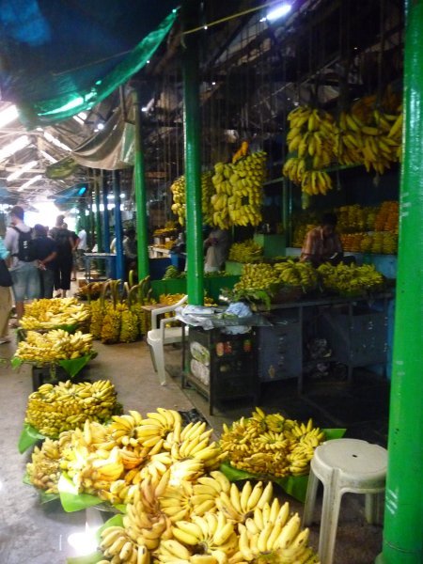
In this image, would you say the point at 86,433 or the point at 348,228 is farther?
the point at 348,228

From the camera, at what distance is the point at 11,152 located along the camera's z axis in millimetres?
14211

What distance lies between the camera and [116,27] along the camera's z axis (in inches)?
130

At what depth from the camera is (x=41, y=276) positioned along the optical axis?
9.26 meters

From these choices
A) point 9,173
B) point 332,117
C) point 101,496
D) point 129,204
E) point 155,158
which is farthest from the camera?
point 9,173

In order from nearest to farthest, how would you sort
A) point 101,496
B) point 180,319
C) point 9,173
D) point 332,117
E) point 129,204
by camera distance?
point 101,496 < point 332,117 < point 180,319 < point 129,204 < point 9,173

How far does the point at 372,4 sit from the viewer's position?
4086 mm

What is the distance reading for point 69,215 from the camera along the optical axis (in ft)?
137

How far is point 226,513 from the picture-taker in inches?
79.9

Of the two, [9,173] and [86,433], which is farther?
[9,173]

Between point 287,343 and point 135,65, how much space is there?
3277mm

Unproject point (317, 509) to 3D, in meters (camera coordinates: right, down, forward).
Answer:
(0.75, 1.62, 3.01)

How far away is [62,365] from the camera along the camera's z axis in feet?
15.8

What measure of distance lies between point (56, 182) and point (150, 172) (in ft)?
35.8

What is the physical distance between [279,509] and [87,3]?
3466 mm

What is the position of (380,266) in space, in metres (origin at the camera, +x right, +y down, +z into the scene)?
(2.37, -0.22, 5.96)

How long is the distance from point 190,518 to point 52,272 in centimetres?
817

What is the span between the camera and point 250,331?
4621 mm

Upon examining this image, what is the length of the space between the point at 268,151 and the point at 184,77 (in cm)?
430

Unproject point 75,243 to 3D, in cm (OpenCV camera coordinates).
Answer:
(-388, -109, 1211)

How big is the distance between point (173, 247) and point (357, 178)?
4.26 meters

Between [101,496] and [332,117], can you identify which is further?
[332,117]

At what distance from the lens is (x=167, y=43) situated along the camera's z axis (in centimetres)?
539
